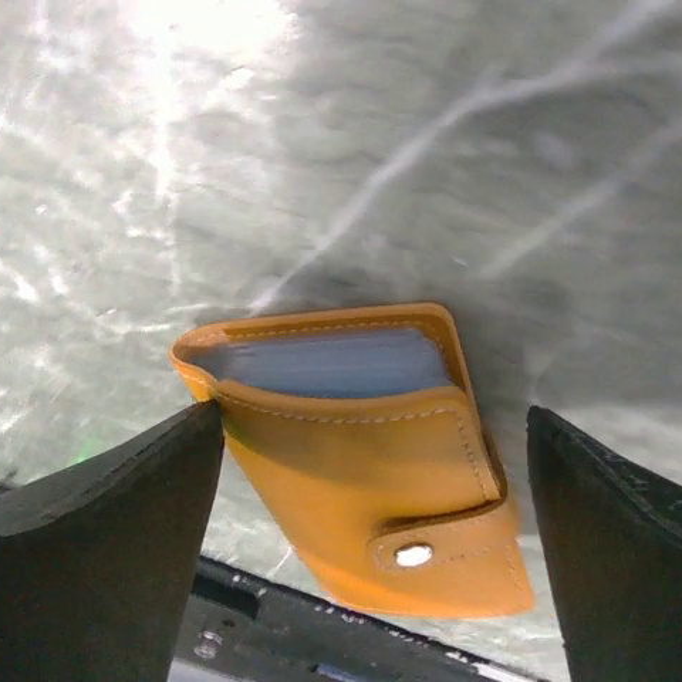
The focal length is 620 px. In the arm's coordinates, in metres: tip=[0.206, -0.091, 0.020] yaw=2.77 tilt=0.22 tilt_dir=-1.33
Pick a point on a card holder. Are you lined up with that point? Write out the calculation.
Card holder: pixel (372, 469)
Going straight down, the gripper lands at: (374, 416)
Offset right in the picture ≈ 0.002 m
Offset up in the picture ≈ -0.002 m
Picture right, in the arm's axes = (cos(yaw), sin(yaw)) = (cos(2.77), sin(2.77)) = (-0.932, 0.363)
Picture up, in the arm's axes = (-sin(yaw), cos(yaw)) = (-0.363, -0.932)
Move = offset right × picture right + offset up × picture up = 0.002 × (-0.932, 0.363) + (-0.002) × (-0.363, -0.932) = (-0.001, 0.003) m
New position = tip + move = (0.206, -0.091) + (-0.001, 0.003) = (0.205, -0.088) m
Distance to move = √((-0.001)² + 0.003²) = 0.003 m
Lined up (within 0.02 m)? 0.003 < 0.02, so yes
